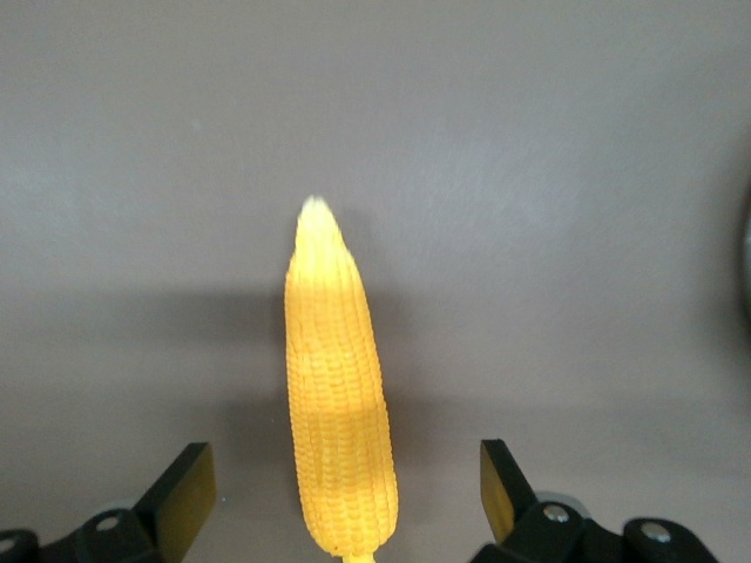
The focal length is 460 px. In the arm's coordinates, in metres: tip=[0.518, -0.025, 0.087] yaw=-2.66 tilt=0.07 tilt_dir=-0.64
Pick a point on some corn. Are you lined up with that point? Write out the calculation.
Corn: at (337, 405)
Spot straight below the gripper: (357, 405)
Error right in the image ≈ -0.010 m
Error up in the image ≈ 0.001 m
Image right, in the arm's axes = (cos(yaw), sin(yaw)) = (cos(-2.66), sin(-2.66)) = (-0.886, -0.463)
Image up, in the arm's axes = (-sin(yaw), cos(yaw)) = (0.463, -0.886)
Move = error right · image right + error up · image up = -0.010 · (-0.886, -0.463) + 0.001 · (0.463, -0.886) = (0.009, 0.004) m
New position = tip + move = (0.518, -0.025) + (0.009, 0.004) = (0.527, -0.021) m
Length of the move = √(0.009² + 0.004²) = 0.010 m
Lined up (within 0.02 m)? 0.010 < 0.02, so yes
